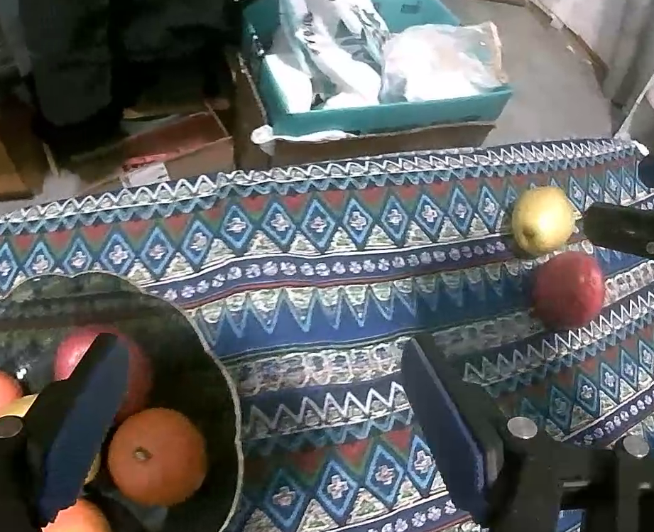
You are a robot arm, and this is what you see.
**quick q: the point at (133, 296) under 100mm from the cam?**
No.

**In this photo, does the point at (361, 286) lie less than 200mm from the point the shot was taken from?**
No.

**What is the depth value of the point at (593, 344)? Roughly is fine.**
371mm.

**Give me the range from the camera to the point at (89, 221). Roughly is fine.**
332mm.

**The point at (215, 9) is how far from the camera? Roughly is fine.**
473mm.

**What distance is there between the point at (133, 296) and the point at (135, 192)? Roughly is fine.**
122mm.

**How far is the point at (135, 192) from where the picture was taken? Roughly is fine.**
354mm.

